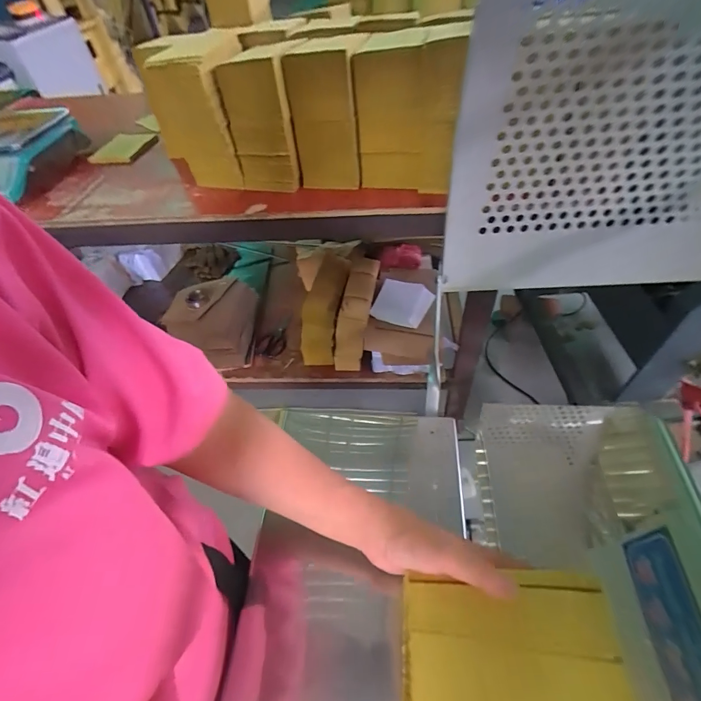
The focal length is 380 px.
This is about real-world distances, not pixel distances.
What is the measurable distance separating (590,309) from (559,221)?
135.8 centimetres

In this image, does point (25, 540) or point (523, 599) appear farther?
point (523, 599)

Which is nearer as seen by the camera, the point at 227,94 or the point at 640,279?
the point at 640,279

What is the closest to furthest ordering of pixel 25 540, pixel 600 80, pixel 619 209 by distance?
pixel 25 540, pixel 600 80, pixel 619 209

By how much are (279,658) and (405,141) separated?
0.829m

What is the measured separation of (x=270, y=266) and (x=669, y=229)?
1.205m

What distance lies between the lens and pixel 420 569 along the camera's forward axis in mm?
327

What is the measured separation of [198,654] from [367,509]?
0.160 metres

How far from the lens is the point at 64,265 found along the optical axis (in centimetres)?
21.9

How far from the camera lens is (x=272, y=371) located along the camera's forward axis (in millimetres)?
1114

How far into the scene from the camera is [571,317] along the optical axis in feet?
5.492

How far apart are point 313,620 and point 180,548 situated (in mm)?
600

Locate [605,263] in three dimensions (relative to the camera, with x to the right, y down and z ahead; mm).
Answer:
(391, -133, 576)

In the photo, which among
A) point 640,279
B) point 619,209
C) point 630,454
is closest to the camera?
point 619,209

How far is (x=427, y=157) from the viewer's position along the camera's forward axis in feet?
2.274

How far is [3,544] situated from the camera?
0.145 m

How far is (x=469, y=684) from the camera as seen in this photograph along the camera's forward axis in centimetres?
28.2

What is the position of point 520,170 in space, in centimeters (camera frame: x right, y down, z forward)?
(22.3, -23.6, 49.3)

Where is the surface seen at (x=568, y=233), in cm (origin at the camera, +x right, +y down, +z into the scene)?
(32.1, -17.2, 55.3)

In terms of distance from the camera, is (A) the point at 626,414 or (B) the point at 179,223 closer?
(B) the point at 179,223

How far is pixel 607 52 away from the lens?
1.236 ft

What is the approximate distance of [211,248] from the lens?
138.1 centimetres

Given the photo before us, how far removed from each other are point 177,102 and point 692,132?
0.809 m
